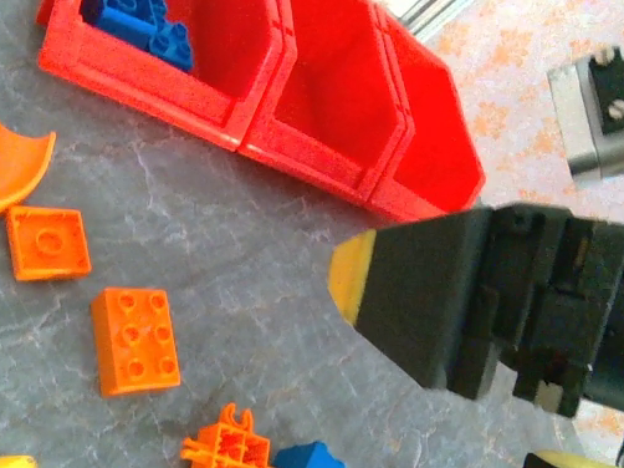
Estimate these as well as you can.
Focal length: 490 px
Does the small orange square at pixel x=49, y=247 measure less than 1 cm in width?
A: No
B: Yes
A: No
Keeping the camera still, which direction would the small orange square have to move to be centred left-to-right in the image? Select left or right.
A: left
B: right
B: right
